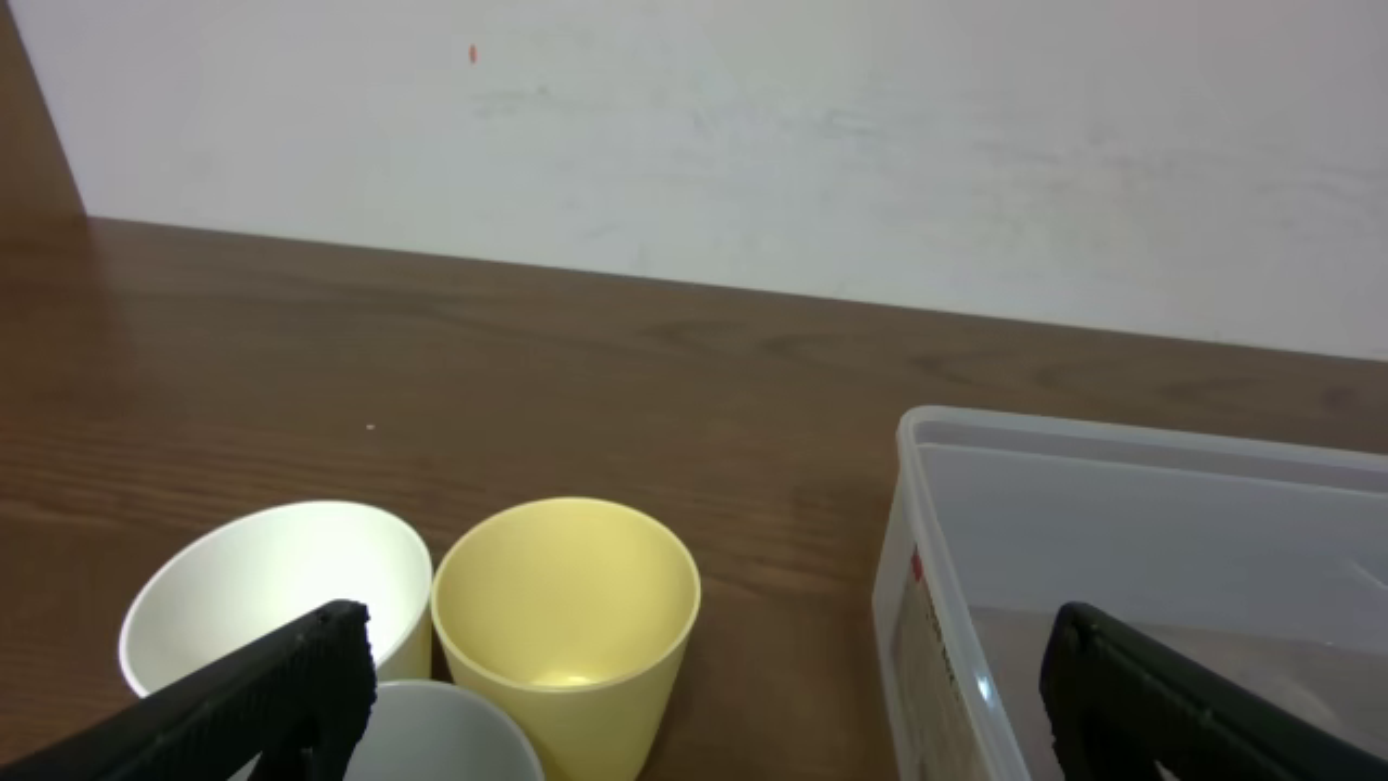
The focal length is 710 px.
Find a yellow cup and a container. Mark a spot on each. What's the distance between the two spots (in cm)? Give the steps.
Yellow cup: pixel (567, 582), depth ≈ 25.4 cm
Container: pixel (1211, 534), depth ≈ 31.0 cm
Offset in the image plane ≈ 27.5 cm
Depth offset = 31.0 − 25.4 = 5.6 cm
Total distance = √(offset in the image plane² + depth offset²) = √(27.5² + 5.6²) = 28.1 cm
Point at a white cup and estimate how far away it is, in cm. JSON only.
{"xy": [306, 554], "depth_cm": 23.0}
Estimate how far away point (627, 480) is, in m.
0.386
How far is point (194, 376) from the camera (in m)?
0.426
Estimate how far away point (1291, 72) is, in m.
0.501
